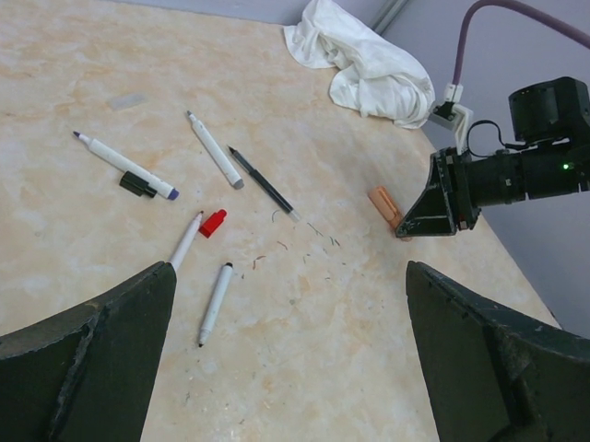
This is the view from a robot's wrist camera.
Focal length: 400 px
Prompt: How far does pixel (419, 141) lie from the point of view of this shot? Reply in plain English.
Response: From the lens, pixel (419, 141) is about 72.3 cm away.

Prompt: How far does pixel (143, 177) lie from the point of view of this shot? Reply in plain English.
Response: From the lens, pixel (143, 177) is about 38.2 cm away.

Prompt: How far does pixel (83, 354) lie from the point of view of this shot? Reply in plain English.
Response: From the lens, pixel (83, 354) is about 8.4 cm away.

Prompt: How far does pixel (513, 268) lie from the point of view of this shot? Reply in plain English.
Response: From the lens, pixel (513, 268) is about 66.4 cm away.

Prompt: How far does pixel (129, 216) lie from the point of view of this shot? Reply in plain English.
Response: From the lens, pixel (129, 216) is about 36.3 cm away.

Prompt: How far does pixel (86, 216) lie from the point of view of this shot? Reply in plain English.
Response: From the lens, pixel (86, 216) is about 34.2 cm away.

